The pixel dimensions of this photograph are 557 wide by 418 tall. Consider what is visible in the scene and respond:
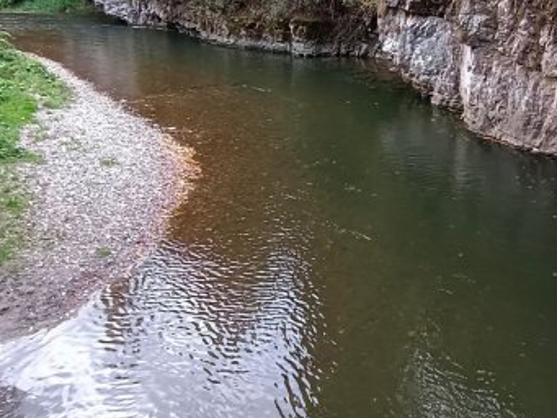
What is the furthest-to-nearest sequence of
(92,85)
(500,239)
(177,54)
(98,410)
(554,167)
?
(177,54), (92,85), (554,167), (500,239), (98,410)

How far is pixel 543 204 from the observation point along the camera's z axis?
12.8 meters

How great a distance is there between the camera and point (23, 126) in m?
16.2

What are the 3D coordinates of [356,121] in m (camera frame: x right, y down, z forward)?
(2.39, -2.63, 18.81)

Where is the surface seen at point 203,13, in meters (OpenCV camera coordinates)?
(-3.61, -9.67, 31.44)

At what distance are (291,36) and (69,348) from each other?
71.3 ft

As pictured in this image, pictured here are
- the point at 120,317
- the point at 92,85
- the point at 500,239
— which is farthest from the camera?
the point at 92,85

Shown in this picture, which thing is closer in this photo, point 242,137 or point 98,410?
point 98,410

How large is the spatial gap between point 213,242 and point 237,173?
3.43 metres

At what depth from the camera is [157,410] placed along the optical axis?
762 cm

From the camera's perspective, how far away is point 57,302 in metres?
9.54

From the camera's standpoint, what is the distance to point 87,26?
3510 centimetres

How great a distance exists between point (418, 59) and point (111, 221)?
542 inches

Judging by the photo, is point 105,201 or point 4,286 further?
point 105,201

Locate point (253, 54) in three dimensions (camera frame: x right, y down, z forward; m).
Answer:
(-1.00, -6.85, 28.05)

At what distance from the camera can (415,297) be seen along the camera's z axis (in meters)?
9.61

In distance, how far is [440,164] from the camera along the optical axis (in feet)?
50.5

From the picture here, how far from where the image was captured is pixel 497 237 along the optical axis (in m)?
11.5

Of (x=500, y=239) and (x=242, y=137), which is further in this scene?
(x=242, y=137)

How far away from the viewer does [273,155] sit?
15.8 metres

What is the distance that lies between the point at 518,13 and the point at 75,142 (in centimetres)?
1159

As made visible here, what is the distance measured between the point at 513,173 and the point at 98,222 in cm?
921

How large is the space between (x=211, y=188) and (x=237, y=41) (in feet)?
58.4
